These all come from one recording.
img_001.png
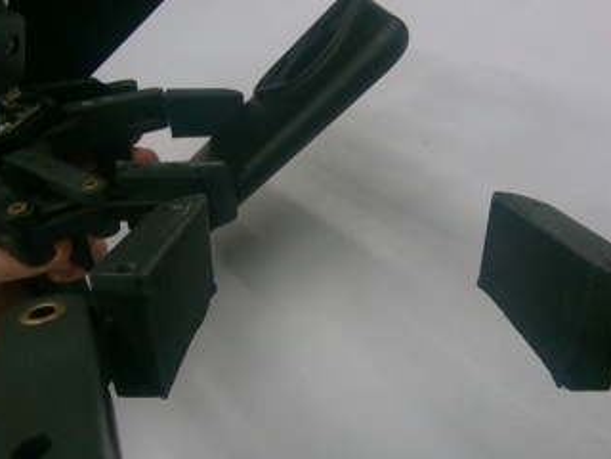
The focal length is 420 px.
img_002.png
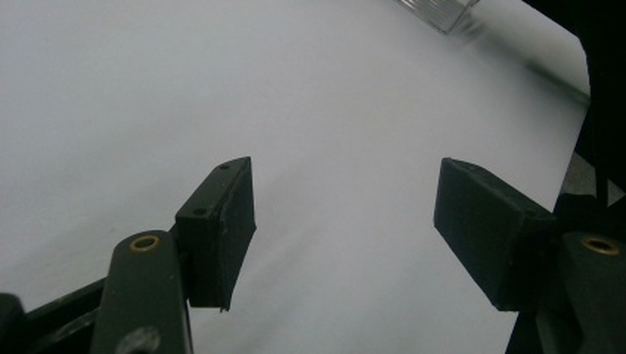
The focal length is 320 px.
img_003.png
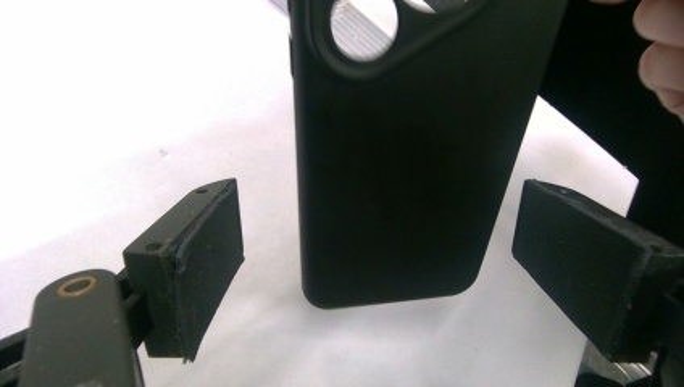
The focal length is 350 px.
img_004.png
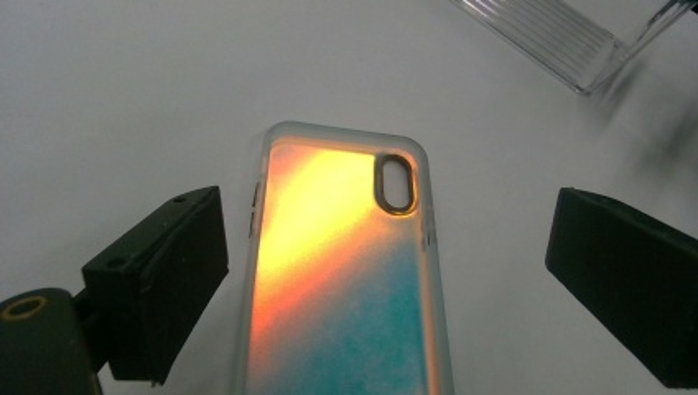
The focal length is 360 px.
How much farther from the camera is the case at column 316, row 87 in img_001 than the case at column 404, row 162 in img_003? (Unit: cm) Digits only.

4.0

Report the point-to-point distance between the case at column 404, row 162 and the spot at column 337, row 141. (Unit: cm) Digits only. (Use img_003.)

2.3

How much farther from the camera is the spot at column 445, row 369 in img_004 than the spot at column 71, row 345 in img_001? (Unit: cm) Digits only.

7.1

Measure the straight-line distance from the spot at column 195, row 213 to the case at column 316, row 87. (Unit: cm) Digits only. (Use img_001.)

8.2

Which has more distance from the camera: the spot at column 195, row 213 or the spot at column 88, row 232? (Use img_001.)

spot at column 88, row 232

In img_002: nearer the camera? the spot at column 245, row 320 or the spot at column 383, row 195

spot at column 245, row 320

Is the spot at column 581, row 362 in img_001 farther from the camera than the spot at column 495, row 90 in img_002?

no

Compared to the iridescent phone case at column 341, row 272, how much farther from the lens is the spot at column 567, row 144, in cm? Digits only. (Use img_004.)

6.8

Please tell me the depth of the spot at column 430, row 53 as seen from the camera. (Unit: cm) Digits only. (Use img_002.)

31.4

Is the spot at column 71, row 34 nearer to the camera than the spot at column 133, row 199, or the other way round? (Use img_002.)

spot at column 133, row 199

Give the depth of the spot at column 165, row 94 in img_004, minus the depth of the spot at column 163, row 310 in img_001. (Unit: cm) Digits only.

8.4

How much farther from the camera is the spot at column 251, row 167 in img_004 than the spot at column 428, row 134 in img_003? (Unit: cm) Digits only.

4.4

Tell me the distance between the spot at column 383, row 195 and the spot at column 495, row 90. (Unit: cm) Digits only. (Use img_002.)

19.9

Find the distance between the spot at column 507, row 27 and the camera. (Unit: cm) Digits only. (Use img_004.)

25.1

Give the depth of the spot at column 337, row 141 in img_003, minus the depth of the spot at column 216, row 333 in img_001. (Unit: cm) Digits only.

-13.0

